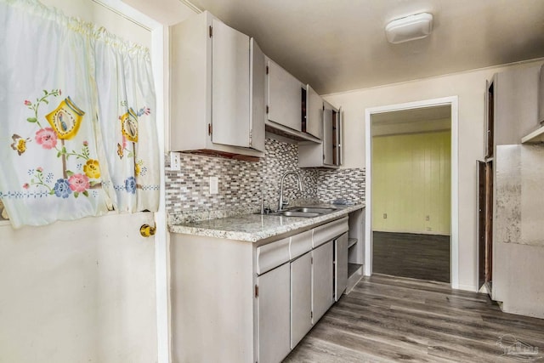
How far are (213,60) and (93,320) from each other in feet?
4.89

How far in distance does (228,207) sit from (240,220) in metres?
0.26

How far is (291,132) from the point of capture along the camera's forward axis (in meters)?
2.46

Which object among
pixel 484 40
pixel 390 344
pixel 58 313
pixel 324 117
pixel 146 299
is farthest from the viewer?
pixel 324 117

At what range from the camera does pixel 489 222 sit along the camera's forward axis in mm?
2691

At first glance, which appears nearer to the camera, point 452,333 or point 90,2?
point 90,2

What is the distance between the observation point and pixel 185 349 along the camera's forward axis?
165 centimetres

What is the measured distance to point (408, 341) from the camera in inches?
79.2

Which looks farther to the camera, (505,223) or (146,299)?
(505,223)

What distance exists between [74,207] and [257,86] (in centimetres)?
129

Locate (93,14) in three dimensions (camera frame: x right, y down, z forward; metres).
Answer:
(-0.86, -0.81, 1.36)

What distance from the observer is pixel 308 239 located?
6.43 feet

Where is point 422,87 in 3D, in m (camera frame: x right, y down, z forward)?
(1.73, -1.07, 3.22)

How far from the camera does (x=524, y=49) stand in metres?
2.50

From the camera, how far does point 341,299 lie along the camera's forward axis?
273 centimetres

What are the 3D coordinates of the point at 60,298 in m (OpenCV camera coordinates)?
(-0.93, 0.51, 1.23)

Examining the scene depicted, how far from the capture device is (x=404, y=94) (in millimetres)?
3316

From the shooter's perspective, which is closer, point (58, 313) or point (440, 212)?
point (58, 313)

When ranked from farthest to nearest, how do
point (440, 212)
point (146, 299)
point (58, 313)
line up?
point (440, 212) → point (146, 299) → point (58, 313)

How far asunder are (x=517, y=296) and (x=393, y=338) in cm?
130

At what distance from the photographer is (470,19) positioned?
2021mm

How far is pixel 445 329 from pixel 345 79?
2.58 m

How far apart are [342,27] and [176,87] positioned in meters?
1.33
